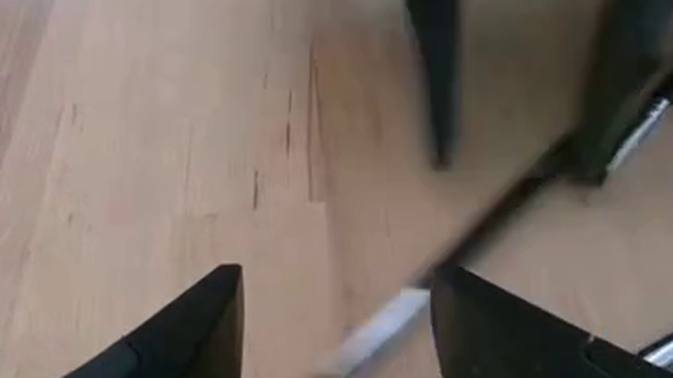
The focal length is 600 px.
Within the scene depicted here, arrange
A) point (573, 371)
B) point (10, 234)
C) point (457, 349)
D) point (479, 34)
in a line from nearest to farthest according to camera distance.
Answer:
point (573, 371) < point (457, 349) < point (10, 234) < point (479, 34)

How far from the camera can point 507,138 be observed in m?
0.180

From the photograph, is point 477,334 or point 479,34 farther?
point 479,34

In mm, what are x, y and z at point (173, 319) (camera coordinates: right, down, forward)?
(-22, 18, 80)

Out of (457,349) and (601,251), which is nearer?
(457,349)

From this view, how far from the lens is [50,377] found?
0.153 metres

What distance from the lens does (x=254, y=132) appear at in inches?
7.63

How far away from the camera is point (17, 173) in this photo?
19.7cm

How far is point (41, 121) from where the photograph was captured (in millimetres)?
210

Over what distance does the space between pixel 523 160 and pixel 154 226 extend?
109 millimetres

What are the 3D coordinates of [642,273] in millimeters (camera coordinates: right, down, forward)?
(74, 21, 152)

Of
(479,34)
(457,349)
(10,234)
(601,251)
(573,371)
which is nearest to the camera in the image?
(573,371)

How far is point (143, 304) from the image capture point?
162 mm

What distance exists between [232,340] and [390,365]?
0.066 meters

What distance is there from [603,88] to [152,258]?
12.8 centimetres

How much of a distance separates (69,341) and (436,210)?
0.107m

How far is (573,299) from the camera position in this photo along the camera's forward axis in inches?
5.91

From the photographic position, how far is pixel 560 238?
160mm

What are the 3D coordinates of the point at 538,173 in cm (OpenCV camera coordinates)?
(5.6, -0.4, 17.2)

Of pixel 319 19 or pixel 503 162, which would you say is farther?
pixel 319 19

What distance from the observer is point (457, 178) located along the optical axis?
174mm

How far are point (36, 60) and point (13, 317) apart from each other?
0.375 ft

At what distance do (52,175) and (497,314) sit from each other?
0.162m
